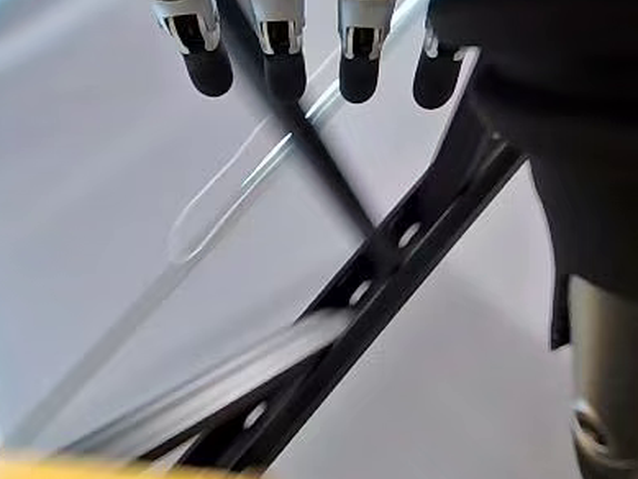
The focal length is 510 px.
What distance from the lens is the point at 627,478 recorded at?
0.11 metres

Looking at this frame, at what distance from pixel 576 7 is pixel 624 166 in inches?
0.77

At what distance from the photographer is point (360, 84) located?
221 mm

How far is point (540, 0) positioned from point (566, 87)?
0.41 inches

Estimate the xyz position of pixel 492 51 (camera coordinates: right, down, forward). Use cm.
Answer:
(2.1, -2.3, 6.3)

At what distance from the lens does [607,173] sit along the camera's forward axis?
62mm

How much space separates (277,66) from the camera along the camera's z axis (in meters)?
0.22

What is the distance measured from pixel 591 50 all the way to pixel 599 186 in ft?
0.06

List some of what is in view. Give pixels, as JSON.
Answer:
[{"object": "black perforated bar", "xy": [387, 258]}]

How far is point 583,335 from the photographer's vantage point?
0.09 metres

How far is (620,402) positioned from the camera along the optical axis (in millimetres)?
94

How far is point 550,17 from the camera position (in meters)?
0.06

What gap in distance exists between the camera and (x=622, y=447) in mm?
102

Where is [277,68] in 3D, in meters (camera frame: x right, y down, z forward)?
(-0.018, -0.075, 0.221)
